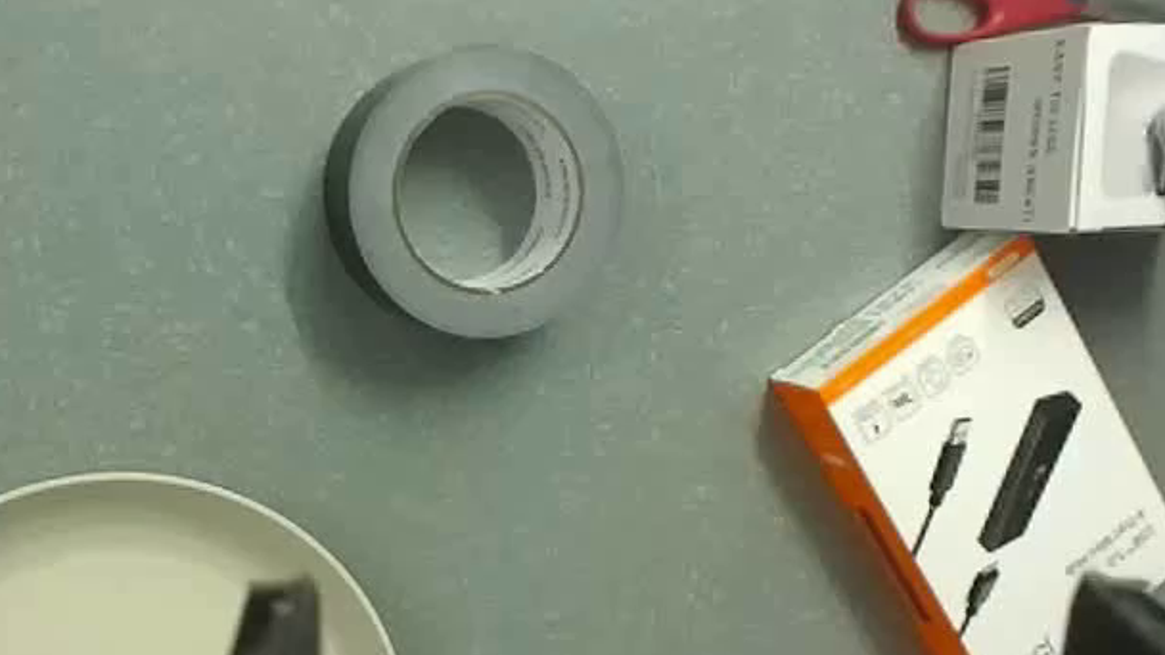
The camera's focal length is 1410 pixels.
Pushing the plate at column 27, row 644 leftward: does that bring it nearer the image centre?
No.
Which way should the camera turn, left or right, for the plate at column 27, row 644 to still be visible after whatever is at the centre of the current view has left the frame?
Left.
